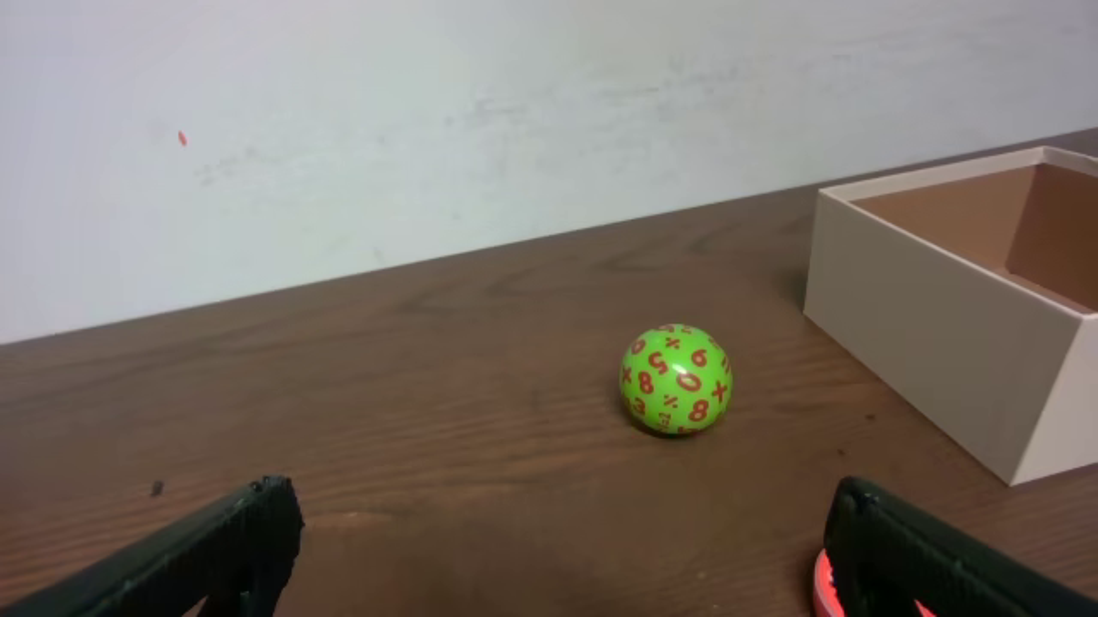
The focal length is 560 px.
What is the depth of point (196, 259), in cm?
56.2
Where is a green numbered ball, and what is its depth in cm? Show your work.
Pixel: (676, 367)
Edges: (620, 378), (731, 378)
Size in pixels = 731 - 620 = 111 px
Physical size ≈ 6.3 cm
Distance = focal length * physical size / size in pixels = 560 * 6.3 / 111 = 31.8 cm
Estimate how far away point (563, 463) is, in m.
0.335
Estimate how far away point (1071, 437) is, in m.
0.269
